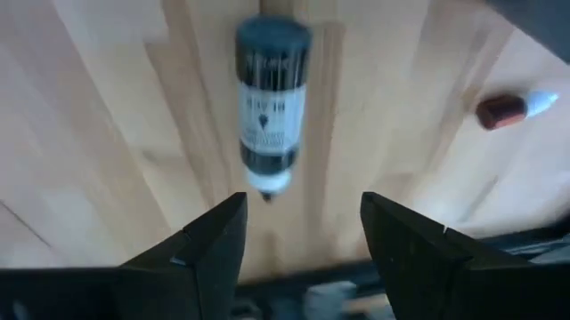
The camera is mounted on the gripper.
> Along the approach direction, how far is the white label at column 271, row 116 past the fingertips?
43 millimeters.
> In which lateral direction, left or right, does the white label at column 271, row 116 sit relative to the gripper?
Left.
> In the camera on the hand, the white label at column 271, row 116 is how much up or down from the gripper center line?
25 millimeters up.
